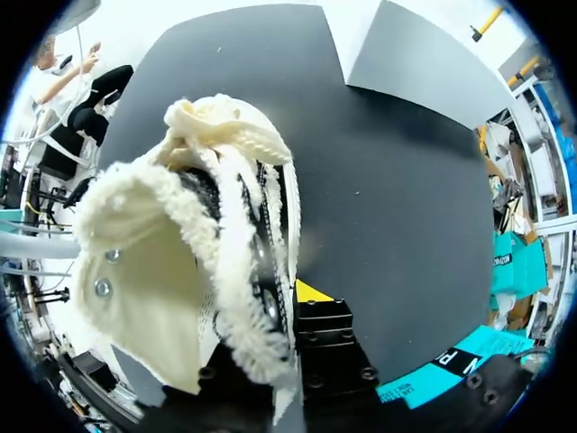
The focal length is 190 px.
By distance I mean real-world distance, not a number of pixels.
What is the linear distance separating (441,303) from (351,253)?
16.5 centimetres

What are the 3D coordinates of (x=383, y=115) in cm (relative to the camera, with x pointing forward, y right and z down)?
(19.9, 12.0, -12.9)

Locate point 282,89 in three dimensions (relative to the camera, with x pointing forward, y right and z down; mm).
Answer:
(196, -10, -153)

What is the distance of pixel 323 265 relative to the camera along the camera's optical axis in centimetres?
17.4

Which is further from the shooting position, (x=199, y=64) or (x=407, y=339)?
(x=199, y=64)

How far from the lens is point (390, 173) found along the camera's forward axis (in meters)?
0.189

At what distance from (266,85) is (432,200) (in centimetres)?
25.3

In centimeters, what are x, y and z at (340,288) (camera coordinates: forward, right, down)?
(17.2, 4.9, 7.2)

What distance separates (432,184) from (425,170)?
0.78 inches

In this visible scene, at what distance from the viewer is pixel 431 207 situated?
188mm

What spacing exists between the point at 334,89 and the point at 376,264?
0.215 m

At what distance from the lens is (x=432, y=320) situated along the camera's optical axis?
0.171 meters

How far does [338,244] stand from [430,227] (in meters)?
0.125

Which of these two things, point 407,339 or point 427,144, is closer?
point 407,339

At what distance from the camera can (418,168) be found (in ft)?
0.633

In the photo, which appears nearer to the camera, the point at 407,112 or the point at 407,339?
the point at 407,339

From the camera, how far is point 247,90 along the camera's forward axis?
19.4 cm

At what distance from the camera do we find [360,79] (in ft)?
0.616

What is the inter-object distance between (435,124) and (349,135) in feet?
0.552

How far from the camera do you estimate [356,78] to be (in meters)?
0.186

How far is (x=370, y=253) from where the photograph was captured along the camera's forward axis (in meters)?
0.178
